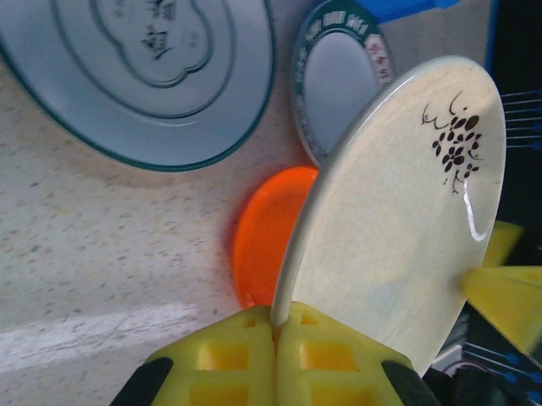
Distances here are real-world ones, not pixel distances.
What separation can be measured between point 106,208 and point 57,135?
49mm

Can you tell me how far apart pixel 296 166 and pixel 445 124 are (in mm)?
191

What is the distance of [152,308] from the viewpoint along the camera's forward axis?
0.227 m

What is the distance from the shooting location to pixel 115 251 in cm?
20.8

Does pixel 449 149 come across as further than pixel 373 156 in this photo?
Yes

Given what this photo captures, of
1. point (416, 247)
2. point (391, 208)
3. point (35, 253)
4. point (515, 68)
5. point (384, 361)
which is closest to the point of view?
point (384, 361)

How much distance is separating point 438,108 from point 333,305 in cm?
8.2

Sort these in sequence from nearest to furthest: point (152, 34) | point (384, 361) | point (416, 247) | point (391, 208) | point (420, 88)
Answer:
point (384, 361) < point (420, 88) < point (391, 208) < point (416, 247) < point (152, 34)

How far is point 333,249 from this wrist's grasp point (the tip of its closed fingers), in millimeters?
34

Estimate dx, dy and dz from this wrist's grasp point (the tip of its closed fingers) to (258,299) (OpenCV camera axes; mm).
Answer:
(-12, 50, 192)

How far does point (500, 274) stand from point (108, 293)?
0.728 feet

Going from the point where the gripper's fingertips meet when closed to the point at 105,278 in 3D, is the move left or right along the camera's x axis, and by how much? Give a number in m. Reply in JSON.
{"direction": "left", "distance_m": 0.105}

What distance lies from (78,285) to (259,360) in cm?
17.5

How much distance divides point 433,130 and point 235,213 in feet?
0.573

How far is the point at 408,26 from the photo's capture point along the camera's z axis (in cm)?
44.1

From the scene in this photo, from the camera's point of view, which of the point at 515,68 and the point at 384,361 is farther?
the point at 515,68

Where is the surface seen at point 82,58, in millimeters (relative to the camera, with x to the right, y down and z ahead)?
(-105, -80, 182)

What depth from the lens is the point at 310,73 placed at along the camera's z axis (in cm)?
31.2

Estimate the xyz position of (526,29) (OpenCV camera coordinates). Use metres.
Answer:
(0.526, -0.357, 0.673)

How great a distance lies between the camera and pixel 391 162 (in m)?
0.120

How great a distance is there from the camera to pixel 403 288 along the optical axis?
0.507 ft

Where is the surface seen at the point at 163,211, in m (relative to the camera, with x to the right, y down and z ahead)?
(-0.074, 0.006, 0.228)

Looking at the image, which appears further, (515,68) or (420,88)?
(515,68)

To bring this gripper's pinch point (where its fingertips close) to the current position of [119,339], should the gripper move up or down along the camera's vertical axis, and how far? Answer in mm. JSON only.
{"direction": "down", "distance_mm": 56}

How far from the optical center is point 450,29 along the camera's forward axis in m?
0.536

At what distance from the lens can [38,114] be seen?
175 mm

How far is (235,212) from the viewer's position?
27.0 cm
